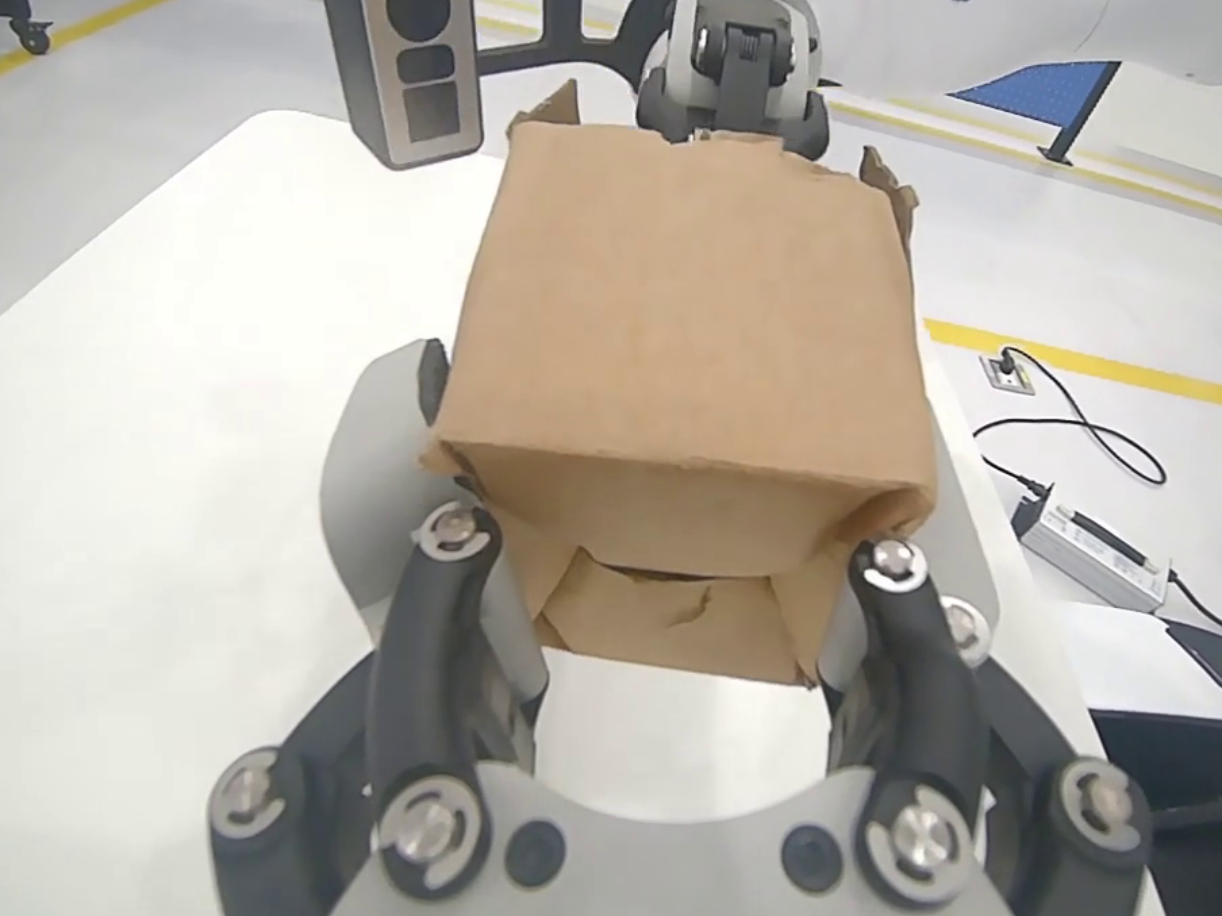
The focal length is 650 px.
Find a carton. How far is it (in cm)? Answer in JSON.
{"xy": [686, 323], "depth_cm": 10.2}
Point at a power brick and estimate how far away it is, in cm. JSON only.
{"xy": [1094, 550], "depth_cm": 116.8}
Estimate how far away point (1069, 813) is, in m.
0.07
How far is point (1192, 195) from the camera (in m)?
3.06
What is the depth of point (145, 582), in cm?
25.2
